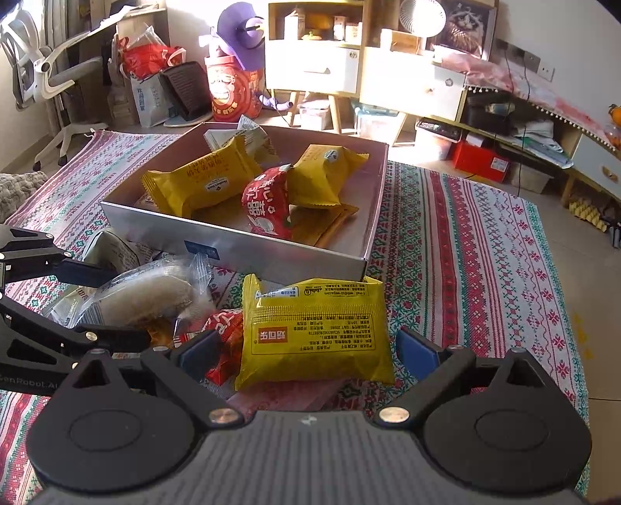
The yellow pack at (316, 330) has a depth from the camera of 13.3 cm.
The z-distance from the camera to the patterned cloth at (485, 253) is 25.5 cm.
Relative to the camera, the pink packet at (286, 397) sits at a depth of 13.7 cm.
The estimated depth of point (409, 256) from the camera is 24.6 cm.
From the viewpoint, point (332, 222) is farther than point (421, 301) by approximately 3.7 cm.
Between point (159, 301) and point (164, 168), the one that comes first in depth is point (159, 301).
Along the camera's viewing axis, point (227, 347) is 15.3 cm out.
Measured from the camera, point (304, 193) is 24.0 cm away.
